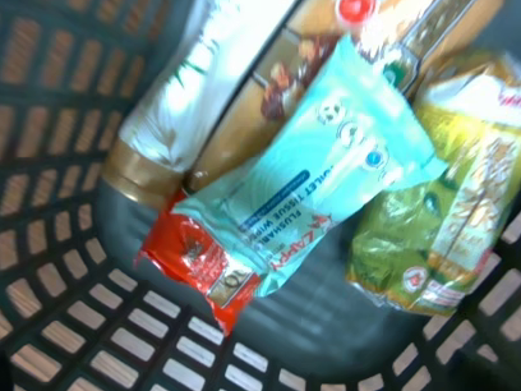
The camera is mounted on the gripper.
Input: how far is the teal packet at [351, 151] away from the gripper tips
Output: roughly 6 inches
